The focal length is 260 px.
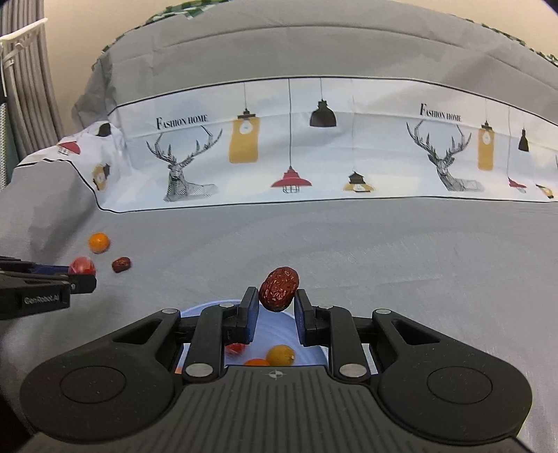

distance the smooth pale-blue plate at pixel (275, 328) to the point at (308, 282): 0.084 meters.
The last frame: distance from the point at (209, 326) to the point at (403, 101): 0.601 meters.
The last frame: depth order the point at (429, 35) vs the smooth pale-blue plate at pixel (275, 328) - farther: The point at (429, 35).
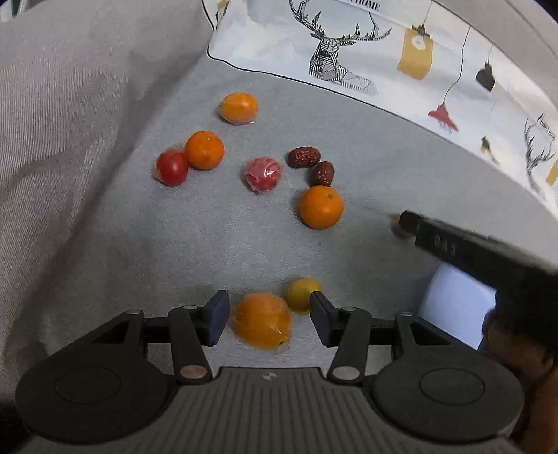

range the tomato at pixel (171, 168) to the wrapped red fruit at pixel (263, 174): 0.084 meters.
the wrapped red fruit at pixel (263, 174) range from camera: 0.225 meters.
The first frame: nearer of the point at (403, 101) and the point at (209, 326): The point at (209, 326).
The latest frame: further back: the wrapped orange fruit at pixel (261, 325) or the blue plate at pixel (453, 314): The blue plate.
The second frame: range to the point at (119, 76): 0.147 meters.
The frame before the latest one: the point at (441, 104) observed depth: 0.472 meters.
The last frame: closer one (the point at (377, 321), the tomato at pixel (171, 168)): The point at (377, 321).
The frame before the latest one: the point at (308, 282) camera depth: 0.330 meters.
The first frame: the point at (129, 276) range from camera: 0.359 meters.
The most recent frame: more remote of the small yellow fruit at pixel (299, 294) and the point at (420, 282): The point at (420, 282).
